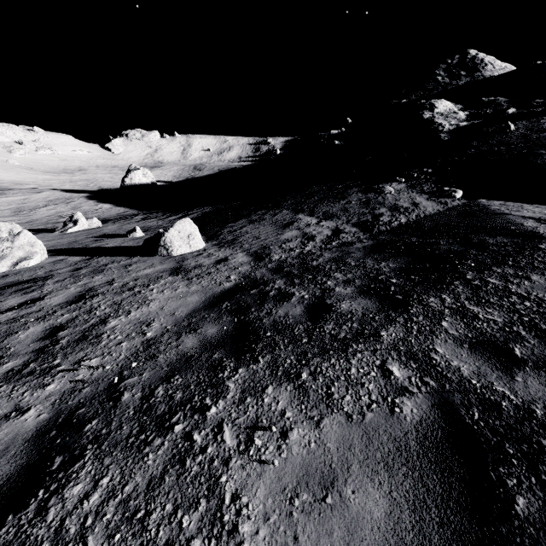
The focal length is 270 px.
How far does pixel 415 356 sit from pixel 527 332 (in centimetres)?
125

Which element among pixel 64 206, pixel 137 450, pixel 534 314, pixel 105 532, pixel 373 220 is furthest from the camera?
pixel 64 206

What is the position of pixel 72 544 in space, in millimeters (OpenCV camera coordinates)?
(-1194, 1622, 1630)

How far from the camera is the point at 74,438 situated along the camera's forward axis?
2389 millimetres

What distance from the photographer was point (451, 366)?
8.45 feet

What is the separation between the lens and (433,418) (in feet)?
6.94

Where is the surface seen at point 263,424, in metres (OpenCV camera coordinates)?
(-0.08, 1.24, 2.23)

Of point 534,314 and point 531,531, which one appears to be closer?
point 531,531

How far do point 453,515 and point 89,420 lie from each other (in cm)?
294

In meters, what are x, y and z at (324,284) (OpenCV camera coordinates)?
(0.92, 0.21, 4.86)

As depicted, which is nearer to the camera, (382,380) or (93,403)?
(382,380)

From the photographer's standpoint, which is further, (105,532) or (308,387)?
(308,387)

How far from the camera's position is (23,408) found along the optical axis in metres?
2.84

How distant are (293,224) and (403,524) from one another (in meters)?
9.21

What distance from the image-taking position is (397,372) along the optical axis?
8.47 ft

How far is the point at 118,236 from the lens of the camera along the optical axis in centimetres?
1297

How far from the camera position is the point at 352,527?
1.56 meters

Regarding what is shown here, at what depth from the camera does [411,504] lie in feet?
5.34

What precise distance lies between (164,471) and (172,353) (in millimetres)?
1627

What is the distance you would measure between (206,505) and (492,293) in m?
4.03

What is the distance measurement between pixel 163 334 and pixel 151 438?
1925 mm

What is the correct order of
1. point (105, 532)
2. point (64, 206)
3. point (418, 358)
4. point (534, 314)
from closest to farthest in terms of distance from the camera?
point (105, 532)
point (418, 358)
point (534, 314)
point (64, 206)

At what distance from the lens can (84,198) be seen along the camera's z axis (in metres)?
33.8
